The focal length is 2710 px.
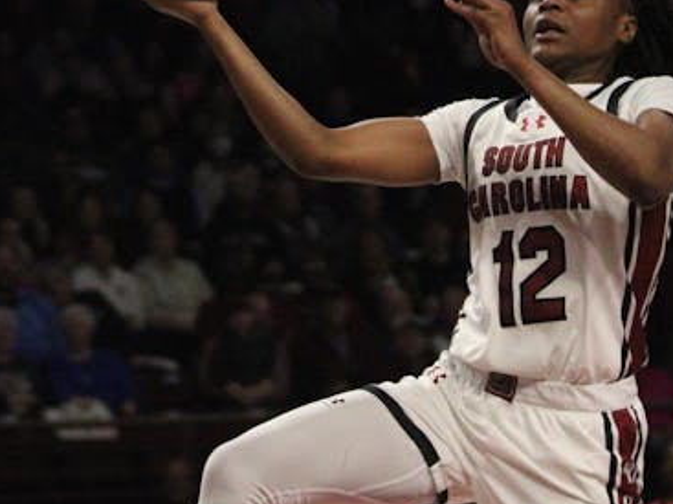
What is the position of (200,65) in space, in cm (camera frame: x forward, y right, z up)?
(1661, -83, 114)

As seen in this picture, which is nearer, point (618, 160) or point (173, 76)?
point (618, 160)

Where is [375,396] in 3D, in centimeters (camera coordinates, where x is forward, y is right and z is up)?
(562, 8, -30)

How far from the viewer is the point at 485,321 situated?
5694 mm

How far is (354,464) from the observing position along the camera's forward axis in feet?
18.0

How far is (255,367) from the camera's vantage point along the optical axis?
13574mm

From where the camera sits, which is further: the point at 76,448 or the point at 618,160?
the point at 76,448

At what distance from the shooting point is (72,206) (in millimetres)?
14382

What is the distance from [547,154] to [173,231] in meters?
8.79

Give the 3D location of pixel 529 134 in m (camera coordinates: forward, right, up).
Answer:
(5.75, 0.41, 0.25)

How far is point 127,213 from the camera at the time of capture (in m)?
15.0

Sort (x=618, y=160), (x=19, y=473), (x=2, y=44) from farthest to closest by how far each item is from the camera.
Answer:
(x=2, y=44), (x=19, y=473), (x=618, y=160)

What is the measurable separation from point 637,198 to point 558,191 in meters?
0.26

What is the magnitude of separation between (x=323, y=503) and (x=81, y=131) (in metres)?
10.1

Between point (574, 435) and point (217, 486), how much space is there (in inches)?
29.9

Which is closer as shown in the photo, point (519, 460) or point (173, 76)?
point (519, 460)

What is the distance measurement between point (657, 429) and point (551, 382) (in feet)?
28.7

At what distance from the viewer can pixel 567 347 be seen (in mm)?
5610

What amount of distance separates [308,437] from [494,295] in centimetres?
52

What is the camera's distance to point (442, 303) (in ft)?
47.3

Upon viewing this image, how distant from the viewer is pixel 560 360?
5.61 metres

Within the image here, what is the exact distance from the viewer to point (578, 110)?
5.25 metres

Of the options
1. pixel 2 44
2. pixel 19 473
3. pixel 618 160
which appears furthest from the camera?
pixel 2 44
